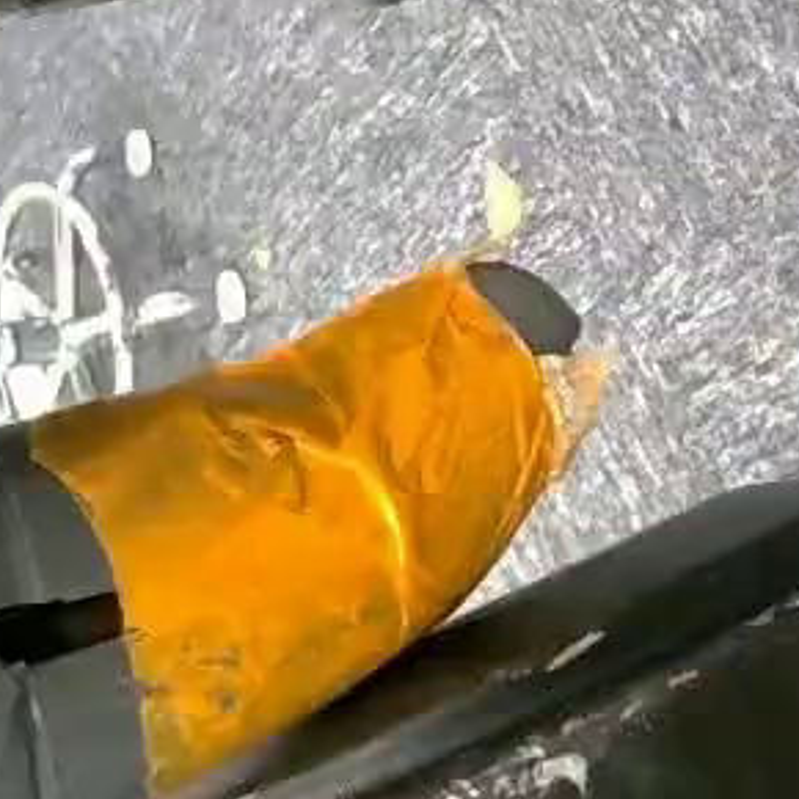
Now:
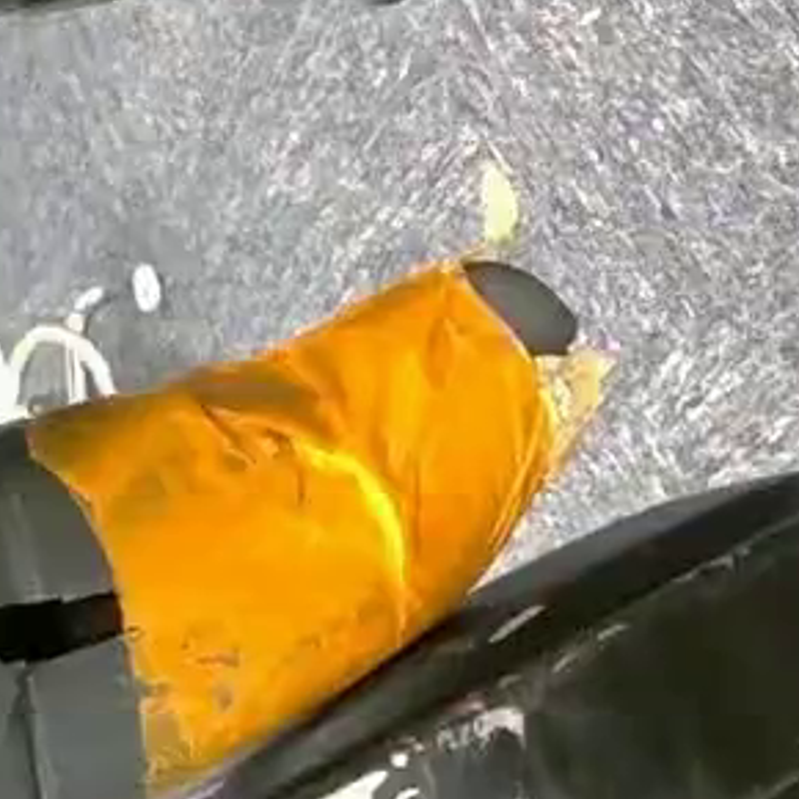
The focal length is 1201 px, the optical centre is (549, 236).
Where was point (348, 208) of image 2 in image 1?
[349, 90]
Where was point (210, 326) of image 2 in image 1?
[202, 196]
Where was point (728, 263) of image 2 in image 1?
[732, 181]
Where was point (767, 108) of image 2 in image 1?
[787, 28]
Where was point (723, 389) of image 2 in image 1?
[715, 307]
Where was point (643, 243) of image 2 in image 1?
[647, 153]
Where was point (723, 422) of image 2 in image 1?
[712, 339]
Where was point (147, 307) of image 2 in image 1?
[138, 172]
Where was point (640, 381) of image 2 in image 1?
[632, 291]
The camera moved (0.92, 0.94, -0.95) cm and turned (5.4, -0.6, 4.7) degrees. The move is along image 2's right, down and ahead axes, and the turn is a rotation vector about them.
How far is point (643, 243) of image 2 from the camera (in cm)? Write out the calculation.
Match in image 1: (647, 153)
Lens distortion: small
With the camera's turn undone = (647, 153) rotated by (-5.4, 0.6, -4.7) degrees = (657, 258)
Shift in y = 258 - 243 = 15 px
Pixels from centre = 258 - 236 = 22 px
Depth = (focal length * move down - pixels from centre * move ahead) / shift = (1201 * 0.94 - 22 * (-0.95)) / 15 = (1128.94 - (-20.9)) / 15 = 1149.84 / 15 = 76.7 cm
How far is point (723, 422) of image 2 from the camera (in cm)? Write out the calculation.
Match in image 1: (712, 339)
Lens distortion: small
With the camera's turn undone = (712, 339) rotated by (-5.4, 0.6, -4.7) degrees = (740, 440)
Shift in y = 440 - 422 = 18 px
Pixels from centre = 440 - 236 = 204 px
Depth = (focal length * move down - pixels from centre * move ahead) / shift = (1201 * 0.94 - 204 * (-0.95)) / 18 = (1128.94 - (-193.8)) / 18 = 1322.74 / 18 = 73.5 cm
